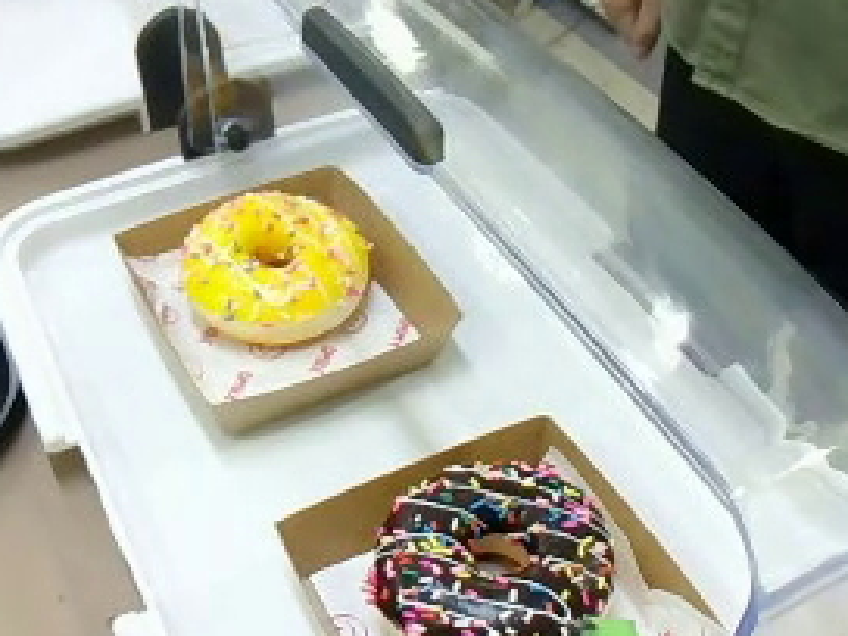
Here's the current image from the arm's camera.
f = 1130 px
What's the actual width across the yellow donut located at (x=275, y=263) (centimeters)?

8.9 centimeters, roughly.

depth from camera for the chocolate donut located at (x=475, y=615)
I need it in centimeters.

Its depth is about 40.2 centimeters.

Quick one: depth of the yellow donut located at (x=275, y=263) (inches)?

The camera is 22.4 inches from the yellow donut located at (x=275, y=263).

